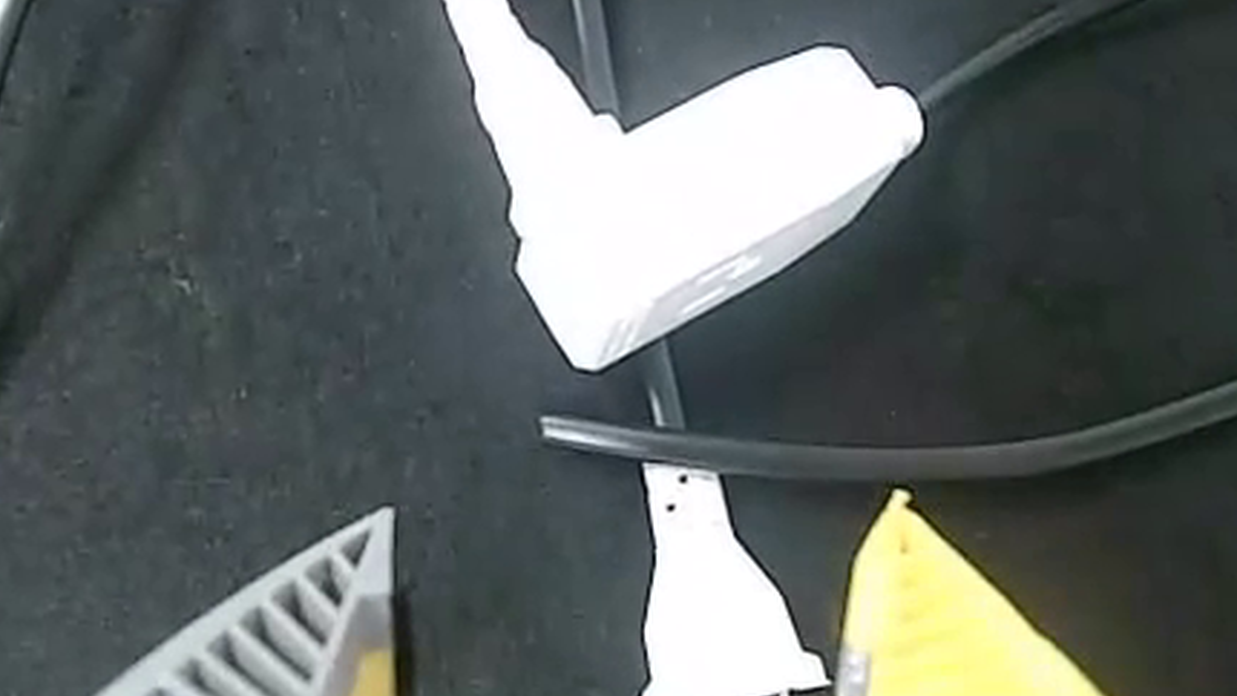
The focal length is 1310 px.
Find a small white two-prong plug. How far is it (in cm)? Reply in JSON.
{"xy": [732, 639], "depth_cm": 17.8}
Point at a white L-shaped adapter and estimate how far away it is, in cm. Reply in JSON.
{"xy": [691, 194], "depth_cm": 16.9}
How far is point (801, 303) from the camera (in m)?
0.192
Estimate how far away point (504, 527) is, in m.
0.190
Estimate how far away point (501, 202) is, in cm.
19.7
